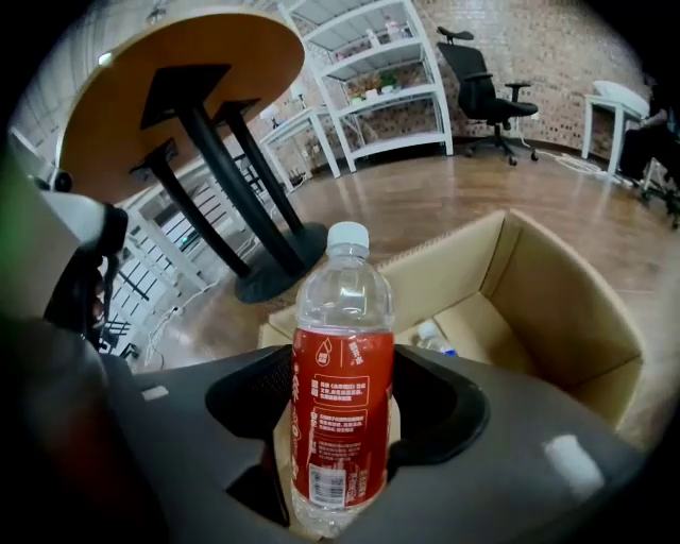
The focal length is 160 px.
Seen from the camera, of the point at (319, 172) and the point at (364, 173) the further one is the point at (319, 172).
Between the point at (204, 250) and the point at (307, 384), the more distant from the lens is the point at (204, 250).
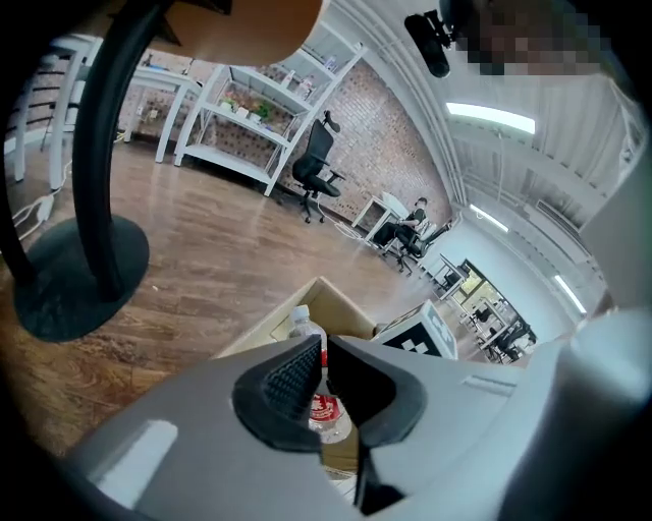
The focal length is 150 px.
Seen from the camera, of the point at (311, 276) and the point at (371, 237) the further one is the point at (371, 237).
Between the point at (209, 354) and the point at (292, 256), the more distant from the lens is the point at (292, 256).
